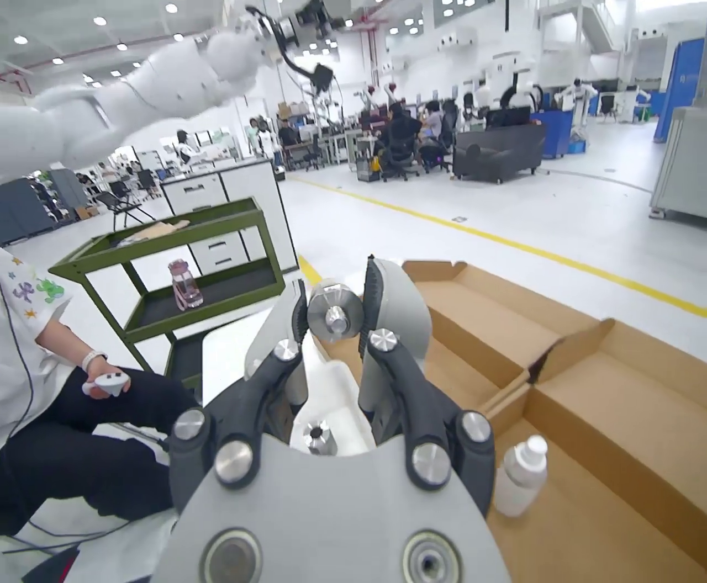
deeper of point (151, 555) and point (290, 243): point (290, 243)
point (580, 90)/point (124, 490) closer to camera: point (124, 490)
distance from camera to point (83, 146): 16.4 inches
